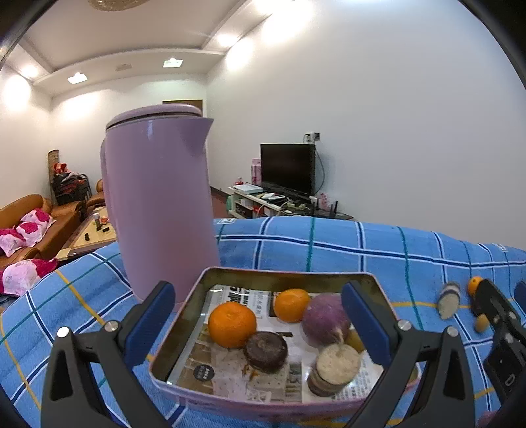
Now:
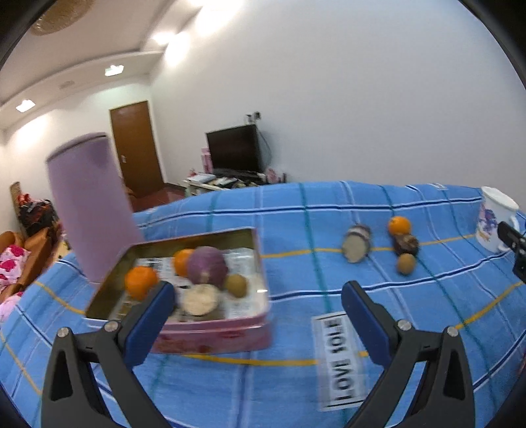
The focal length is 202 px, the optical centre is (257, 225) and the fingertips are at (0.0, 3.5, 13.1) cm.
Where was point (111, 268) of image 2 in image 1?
[188, 296]
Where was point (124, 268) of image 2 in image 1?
[197, 293]
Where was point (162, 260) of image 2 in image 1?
[249, 293]
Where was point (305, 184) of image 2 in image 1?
[403, 229]
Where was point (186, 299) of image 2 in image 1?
[320, 363]
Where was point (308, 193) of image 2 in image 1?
[408, 240]
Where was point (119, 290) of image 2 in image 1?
[188, 320]
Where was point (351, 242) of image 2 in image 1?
[448, 300]
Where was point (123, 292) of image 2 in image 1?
[194, 326]
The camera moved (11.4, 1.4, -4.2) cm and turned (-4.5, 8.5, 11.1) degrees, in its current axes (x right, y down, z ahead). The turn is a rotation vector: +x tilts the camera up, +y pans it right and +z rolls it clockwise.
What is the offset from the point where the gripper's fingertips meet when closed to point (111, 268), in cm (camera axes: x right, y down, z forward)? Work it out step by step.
In image 1: (188, 296)
Lens distortion: too large to triangulate
Depth by eye ≈ 21.1 cm
Right of the camera ≈ -19.3 cm
Down from the camera ≈ 5.7 cm
Offset = (right, down, depth) - fingertips = (-19.3, 5.7, 21.1) - (0.0, 3.5, 13.1) = (-19.3, 2.2, 8.0) cm
Between the fingers? no
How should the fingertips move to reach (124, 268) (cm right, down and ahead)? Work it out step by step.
In image 1: (197, 293)
Lens distortion: too large to triangulate
Depth by eye ≈ 24.3 cm
Right of the camera ≈ -19.3 cm
Down from the camera ≈ 6.3 cm
Offset = (right, down, depth) - fingertips = (-19.3, 6.3, 24.3) - (0.0, 3.5, 13.1) = (-19.3, 2.8, 11.2) cm
Between the fingers? no
